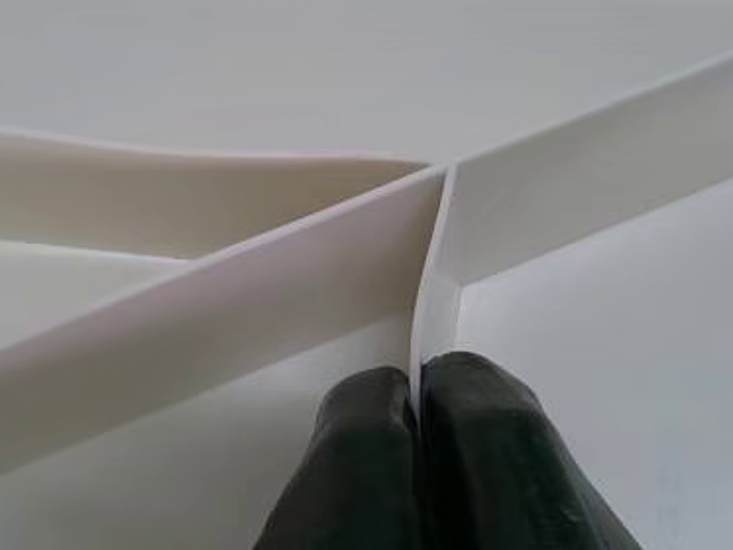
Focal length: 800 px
Is pixel [555, 515] or pixel [649, 134] the nearer one?
pixel [555, 515]
depth of pixel [289, 226]
Answer in cm.
10.5
Which of the two, pixel [653, 2] or pixel [134, 366], is further from the camera?
pixel [653, 2]
distance from camera to pixel [462, 425]? Answer in cm.
7.2
